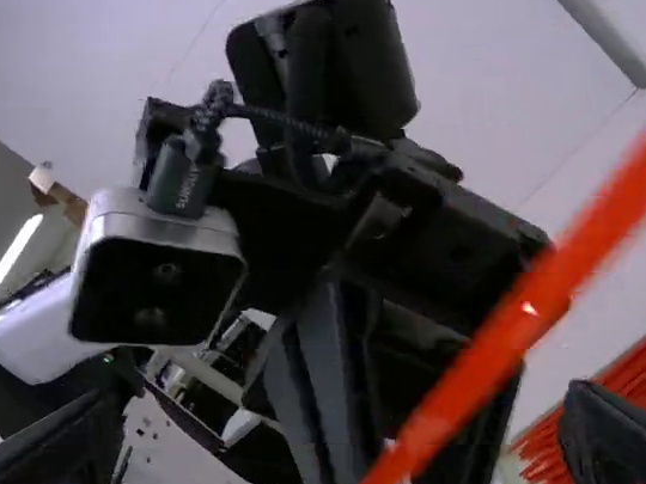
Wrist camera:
Need depth of pixel (535, 116) from the camera.
[A] 443mm
[B] 765mm
B
Need depth of pixel (535, 464) from the camera.
[A] 472mm
[B] 252mm
A
Need depth of pixel (164, 237) from the camera.
[A] 124mm
[B] 59mm
[C] 260mm
A
Need depth of pixel (481, 323) from the camera.
[A] 269mm
[B] 72mm
[C] 139mm
C
